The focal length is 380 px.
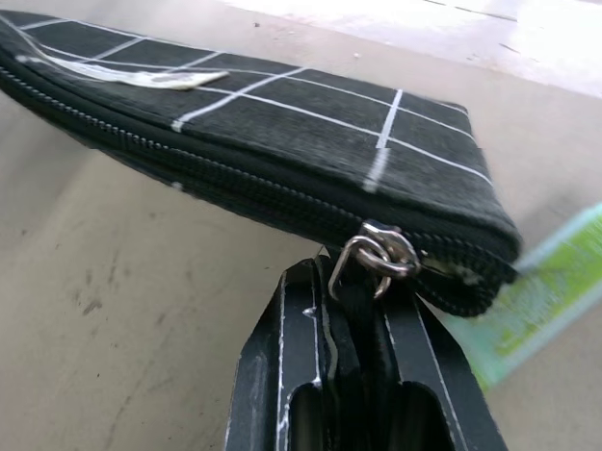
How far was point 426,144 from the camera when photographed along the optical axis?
10.3cm

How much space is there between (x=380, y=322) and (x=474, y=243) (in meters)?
0.02

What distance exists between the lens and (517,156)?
14.1 centimetres

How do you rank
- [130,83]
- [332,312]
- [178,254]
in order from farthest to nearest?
[178,254] → [130,83] → [332,312]

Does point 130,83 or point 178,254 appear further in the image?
point 178,254

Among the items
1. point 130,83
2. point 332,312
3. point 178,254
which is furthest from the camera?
point 178,254

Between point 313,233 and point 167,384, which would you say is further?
point 167,384

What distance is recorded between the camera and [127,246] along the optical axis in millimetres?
145

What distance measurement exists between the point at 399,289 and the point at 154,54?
120 mm

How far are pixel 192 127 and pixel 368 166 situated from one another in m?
0.04

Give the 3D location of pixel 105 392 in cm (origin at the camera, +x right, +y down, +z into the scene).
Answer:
(-6.6, 5.6, 12.6)

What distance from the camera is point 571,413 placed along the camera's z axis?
0.10 meters

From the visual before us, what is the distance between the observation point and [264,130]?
83 millimetres

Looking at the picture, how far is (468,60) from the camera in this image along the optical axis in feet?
0.54

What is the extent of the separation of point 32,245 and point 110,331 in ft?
0.18

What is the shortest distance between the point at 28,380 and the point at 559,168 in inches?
7.98

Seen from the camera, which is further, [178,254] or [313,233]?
[178,254]

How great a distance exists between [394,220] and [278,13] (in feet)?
0.51

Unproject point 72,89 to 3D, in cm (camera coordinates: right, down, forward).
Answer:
(-5.4, -3.2, 8.9)

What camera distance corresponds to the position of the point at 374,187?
7.2 centimetres

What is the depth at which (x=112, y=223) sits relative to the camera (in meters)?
0.15

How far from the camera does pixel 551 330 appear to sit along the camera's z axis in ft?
0.37

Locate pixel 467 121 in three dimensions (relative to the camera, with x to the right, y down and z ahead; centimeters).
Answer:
(6.5, -4.1, 14.9)
